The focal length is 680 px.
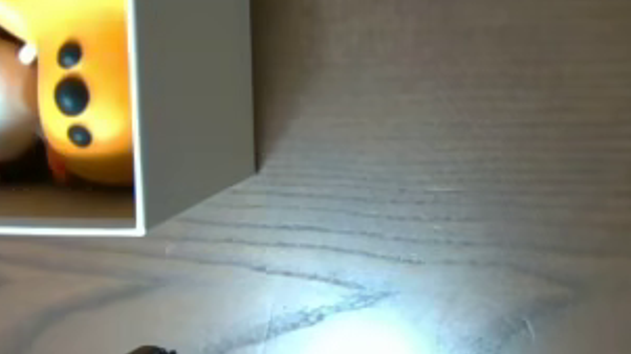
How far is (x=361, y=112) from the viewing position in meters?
0.303

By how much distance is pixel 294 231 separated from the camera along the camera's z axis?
321 millimetres

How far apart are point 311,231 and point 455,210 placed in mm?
67

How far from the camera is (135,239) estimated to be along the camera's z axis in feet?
1.121

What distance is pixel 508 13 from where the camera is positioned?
0.279 meters

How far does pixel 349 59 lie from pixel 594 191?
0.402 ft

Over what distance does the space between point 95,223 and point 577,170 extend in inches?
7.51

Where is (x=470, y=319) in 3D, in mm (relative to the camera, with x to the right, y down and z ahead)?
(72, 65, 307)

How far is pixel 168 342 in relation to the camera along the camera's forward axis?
34.7 centimetres

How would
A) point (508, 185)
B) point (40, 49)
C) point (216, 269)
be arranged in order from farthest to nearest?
point (216, 269), point (508, 185), point (40, 49)

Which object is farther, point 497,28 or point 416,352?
point 416,352

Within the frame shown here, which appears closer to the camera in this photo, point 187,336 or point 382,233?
point 382,233

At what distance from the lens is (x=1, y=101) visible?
0.277 m

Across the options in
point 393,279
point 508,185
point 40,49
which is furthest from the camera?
point 393,279

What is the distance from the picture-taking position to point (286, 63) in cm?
30.8

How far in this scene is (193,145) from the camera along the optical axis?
0.253 meters

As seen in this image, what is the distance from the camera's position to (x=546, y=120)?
0.928ft

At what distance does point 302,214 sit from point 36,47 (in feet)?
0.416

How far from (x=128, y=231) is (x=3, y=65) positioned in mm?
99

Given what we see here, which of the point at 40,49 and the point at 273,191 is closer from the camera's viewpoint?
the point at 40,49

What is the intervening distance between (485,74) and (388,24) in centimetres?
4.7

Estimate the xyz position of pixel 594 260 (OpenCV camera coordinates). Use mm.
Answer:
(124, 37, 288)

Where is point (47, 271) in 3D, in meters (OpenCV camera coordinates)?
(-0.127, 0.045, 0.357)
